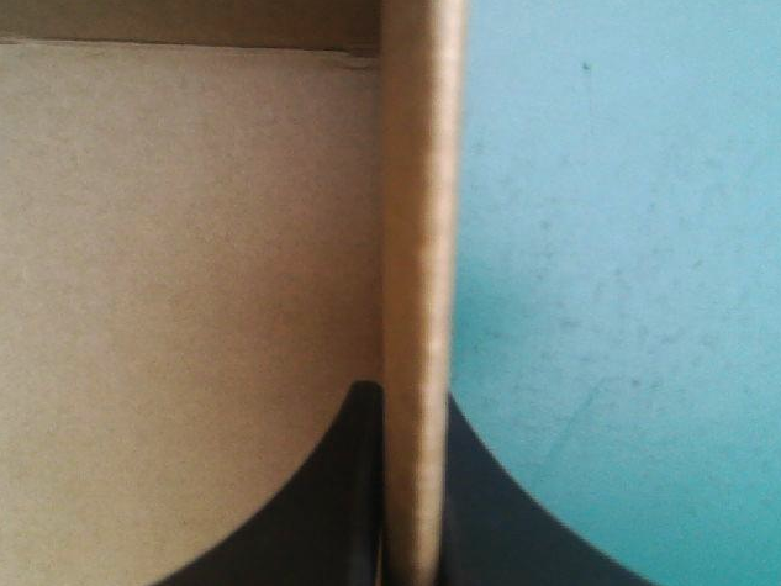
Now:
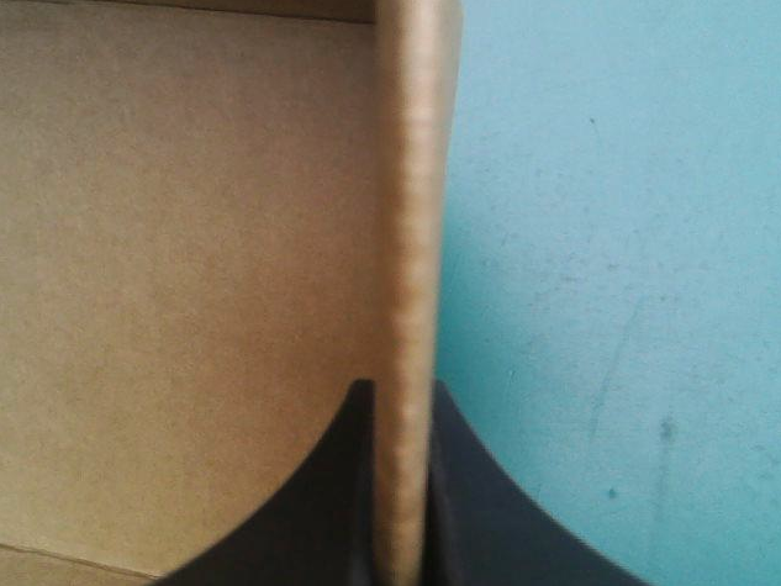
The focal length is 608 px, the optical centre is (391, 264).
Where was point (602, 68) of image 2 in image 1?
out of view
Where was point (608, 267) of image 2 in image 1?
[563, 324]
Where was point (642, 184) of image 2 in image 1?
[643, 194]
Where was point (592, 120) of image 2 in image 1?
[586, 65]
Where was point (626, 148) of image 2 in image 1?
[630, 127]
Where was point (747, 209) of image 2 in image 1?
out of view
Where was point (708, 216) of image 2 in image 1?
[733, 263]
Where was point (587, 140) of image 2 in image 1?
[571, 100]
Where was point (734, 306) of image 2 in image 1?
[737, 407]
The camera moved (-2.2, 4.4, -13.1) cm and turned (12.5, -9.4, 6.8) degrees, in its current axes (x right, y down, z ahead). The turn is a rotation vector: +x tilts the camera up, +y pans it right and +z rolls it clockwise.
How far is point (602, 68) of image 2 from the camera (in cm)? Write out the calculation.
Match in image 1: out of view, so can't triangulate
Depth ≈ 29.4 cm
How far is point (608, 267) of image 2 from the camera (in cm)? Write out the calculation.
Match in image 1: (563, 324)
Lens distortion: small
With the camera's turn undone = (563, 324) rotated by (-12.5, 9.4, -6.8) degrees = (703, 442)
Shift in y = 442 - 267 = 175 px
Pixels from centre = 442 - 264 = 178 px
Depth = (focal length × move down - pixels from centre × move ahead) / shift = (608 × 4.4 - 178 × (-13.1)) / 175 = (2675.2 - (-2331.8)) / 175 = 5007 / 175 = 28.6 cm
